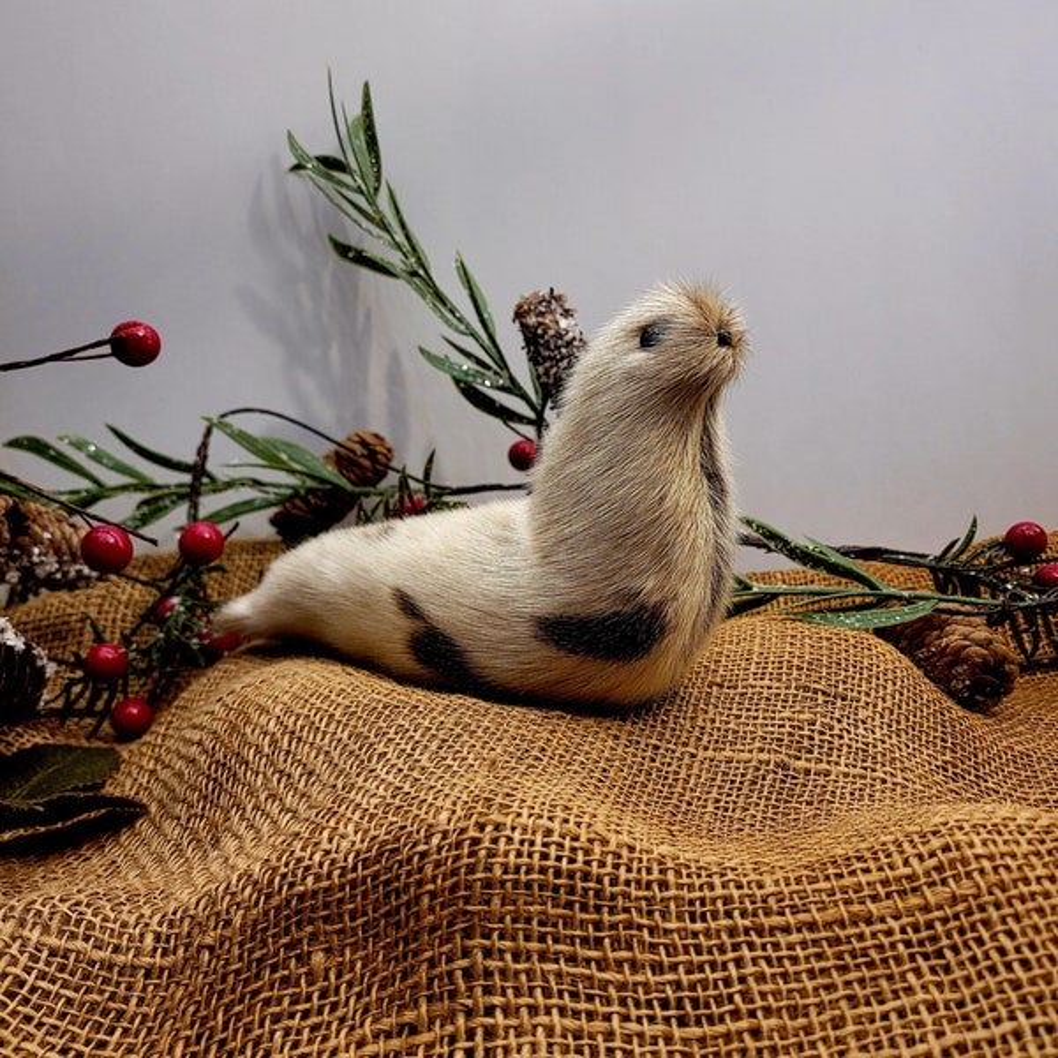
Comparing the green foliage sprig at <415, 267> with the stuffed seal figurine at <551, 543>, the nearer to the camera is the stuffed seal figurine.
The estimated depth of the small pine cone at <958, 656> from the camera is 41.7 cm.
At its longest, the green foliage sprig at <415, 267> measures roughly 10.9 cm.
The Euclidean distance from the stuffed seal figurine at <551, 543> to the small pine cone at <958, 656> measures 10.5 cm.
